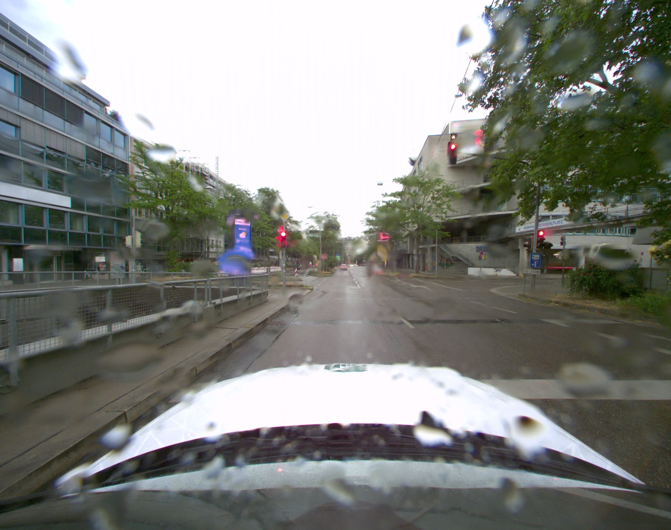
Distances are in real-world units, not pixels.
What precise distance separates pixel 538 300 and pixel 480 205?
34794 millimetres

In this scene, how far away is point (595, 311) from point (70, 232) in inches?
1369

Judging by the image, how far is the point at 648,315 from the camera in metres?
6.76

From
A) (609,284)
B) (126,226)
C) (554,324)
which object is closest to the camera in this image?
(554,324)

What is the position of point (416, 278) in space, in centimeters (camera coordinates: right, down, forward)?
(989, 162, 3123)

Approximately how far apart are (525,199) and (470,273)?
84.4ft

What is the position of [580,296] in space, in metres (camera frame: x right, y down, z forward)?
(10.32, 1.31, 10.63)

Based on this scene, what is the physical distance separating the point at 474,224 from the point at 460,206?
23.0 feet

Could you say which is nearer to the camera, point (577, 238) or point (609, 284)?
point (609, 284)

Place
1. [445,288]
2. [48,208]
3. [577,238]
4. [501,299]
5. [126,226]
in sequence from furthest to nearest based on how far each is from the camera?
1. [577,238]
2. [126,226]
3. [48,208]
4. [445,288]
5. [501,299]

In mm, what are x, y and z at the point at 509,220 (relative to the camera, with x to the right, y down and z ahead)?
(25221, -6334, 36855)

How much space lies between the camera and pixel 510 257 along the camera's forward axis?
117ft

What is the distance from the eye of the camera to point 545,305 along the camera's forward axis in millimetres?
9639

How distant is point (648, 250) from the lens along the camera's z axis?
7.09 m

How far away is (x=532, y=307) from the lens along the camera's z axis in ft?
30.4

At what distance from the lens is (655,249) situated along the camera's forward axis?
276 inches

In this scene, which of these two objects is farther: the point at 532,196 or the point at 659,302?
the point at 532,196

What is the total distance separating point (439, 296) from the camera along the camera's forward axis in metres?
12.9

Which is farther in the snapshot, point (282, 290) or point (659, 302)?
point (282, 290)

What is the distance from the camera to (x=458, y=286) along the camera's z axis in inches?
759

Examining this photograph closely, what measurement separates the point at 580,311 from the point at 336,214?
41.7 m

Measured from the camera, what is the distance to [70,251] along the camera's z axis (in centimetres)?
2406

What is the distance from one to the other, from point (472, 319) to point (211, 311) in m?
6.91
